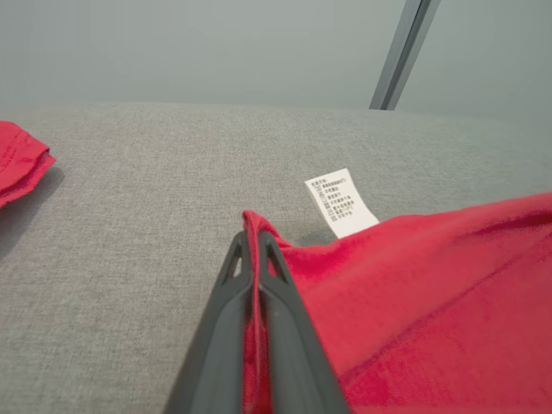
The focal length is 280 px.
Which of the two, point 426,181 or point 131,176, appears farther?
point 426,181

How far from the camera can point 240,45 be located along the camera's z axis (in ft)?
1.583

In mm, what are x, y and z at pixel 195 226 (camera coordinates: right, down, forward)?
(-47, 11, 164)

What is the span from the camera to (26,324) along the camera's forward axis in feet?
0.381

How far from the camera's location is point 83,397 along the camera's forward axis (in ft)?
0.335

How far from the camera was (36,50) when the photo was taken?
0.435 meters

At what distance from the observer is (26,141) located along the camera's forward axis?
0.162 meters

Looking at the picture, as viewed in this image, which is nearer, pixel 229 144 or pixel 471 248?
pixel 471 248

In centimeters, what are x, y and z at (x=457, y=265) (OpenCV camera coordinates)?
(9.4, 3.0, 15.1)

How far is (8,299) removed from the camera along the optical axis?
4.81 inches

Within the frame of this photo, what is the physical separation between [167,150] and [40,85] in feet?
1.520

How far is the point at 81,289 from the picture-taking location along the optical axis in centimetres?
13.0

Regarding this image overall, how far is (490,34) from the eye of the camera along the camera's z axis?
0.530 meters

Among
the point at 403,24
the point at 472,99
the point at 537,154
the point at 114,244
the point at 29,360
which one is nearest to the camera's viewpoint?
the point at 29,360

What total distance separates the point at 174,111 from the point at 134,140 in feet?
0.208

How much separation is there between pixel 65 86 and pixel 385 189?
1.897ft

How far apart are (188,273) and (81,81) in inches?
20.80

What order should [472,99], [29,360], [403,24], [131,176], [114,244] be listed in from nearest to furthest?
[29,360] → [114,244] → [131,176] → [403,24] → [472,99]

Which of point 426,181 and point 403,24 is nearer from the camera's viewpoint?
point 426,181

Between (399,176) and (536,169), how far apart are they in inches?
5.77

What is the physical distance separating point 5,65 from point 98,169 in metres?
0.478

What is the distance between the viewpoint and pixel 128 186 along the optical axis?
183 mm

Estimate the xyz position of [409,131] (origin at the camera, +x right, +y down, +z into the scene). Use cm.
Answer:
(12.9, -7.3, 28.1)
